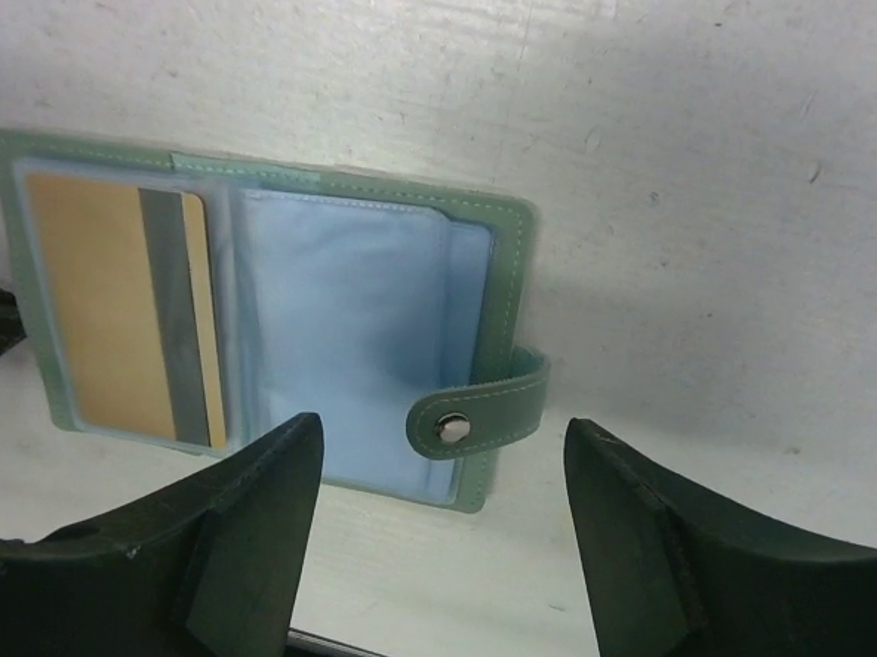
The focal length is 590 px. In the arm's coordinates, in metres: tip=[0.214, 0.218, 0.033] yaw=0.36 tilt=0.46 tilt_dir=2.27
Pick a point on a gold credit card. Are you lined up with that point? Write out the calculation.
Gold credit card: pixel (125, 252)
Going straight down, the gripper lands at: (444, 417)
Gap right in the picture ≈ -0.102 m
Gap up in the picture ≈ 0.033 m
Picture right, in the arm's axes = (cos(yaw), sin(yaw)) = (cos(0.36), sin(0.36)) = (0.936, 0.352)
Picture up, in the arm's axes = (-sin(yaw), cos(yaw)) = (-0.352, 0.936)
Move = gap right × picture right + gap up × picture up = -0.102 × (0.936, 0.352) + 0.033 × (-0.352, 0.936) = (-0.107, -0.005) m
Goal = tip + move = (0.214, 0.218) + (-0.107, -0.005) = (0.107, 0.213) m
Distance to move = √((-0.107)² + (-0.005)²) = 0.107 m
Lined up (within 0.02 m)? 0.107 ≥ 0.02, so no
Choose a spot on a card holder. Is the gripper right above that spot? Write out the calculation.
Card holder: pixel (208, 299)
Going straight down, the gripper lands at: (444, 417)
Gap right in the picture ≈ -0.080 m
Gap up in the picture ≈ 0.018 m
Picture right, in the arm's axes = (cos(yaw), sin(yaw)) = (cos(0.36), sin(0.36)) = (0.936, 0.352)
Picture up, in the arm's axes = (-sin(yaw), cos(yaw)) = (-0.352, 0.936)
Move = gap right × picture right + gap up × picture up = -0.080 × (0.936, 0.352) + 0.018 × (-0.352, 0.936) = (-0.081, -0.011) m
Goal = tip + move = (0.214, 0.218) + (-0.081, -0.011) = (0.133, 0.207) m
Distance to move = √((-0.081)² + (-0.011)²) = 0.082 m
Lined up (within 0.02 m)? 0.082 ≥ 0.02, so no
